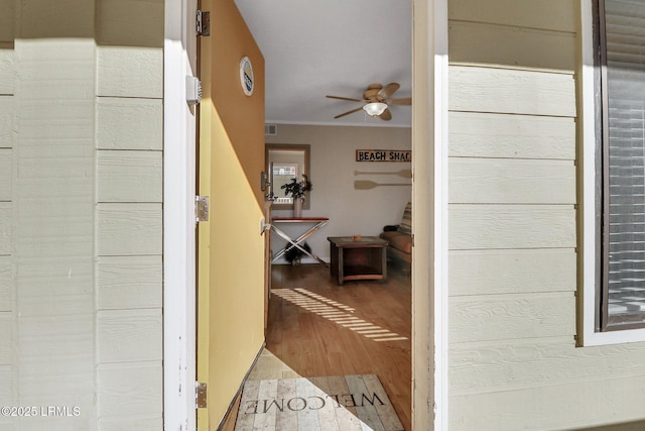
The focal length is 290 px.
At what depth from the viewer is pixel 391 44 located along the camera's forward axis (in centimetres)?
249

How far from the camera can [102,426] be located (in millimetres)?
935

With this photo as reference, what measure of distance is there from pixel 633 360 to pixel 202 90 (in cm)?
203

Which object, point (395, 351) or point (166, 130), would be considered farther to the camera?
point (395, 351)

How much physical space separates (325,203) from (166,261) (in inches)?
170

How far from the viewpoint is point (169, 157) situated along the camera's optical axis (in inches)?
37.7

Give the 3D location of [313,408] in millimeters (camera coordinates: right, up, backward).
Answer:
(-44, -999, -1481)

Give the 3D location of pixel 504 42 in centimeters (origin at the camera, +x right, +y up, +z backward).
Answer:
(68, 65, -107)

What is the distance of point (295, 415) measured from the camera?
143cm

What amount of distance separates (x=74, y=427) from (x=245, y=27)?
1934mm

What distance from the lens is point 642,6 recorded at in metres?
1.11

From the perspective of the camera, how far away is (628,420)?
1.13 m

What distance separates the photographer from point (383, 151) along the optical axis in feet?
17.4

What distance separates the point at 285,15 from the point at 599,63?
1.84 m

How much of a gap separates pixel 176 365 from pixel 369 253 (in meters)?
3.38

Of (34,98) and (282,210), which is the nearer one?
(34,98)

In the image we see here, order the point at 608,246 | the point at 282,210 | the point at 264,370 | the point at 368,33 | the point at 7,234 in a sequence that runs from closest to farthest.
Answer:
the point at 7,234
the point at 608,246
the point at 264,370
the point at 368,33
the point at 282,210

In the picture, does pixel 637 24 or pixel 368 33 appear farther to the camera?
pixel 368 33

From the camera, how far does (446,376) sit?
104 centimetres

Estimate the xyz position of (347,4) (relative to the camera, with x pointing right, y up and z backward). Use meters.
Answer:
(0.17, 1.43, -1.94)

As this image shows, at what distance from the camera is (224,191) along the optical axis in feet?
4.34

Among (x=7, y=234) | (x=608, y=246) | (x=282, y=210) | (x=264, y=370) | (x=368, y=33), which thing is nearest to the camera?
(x=7, y=234)

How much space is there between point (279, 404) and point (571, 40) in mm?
2099
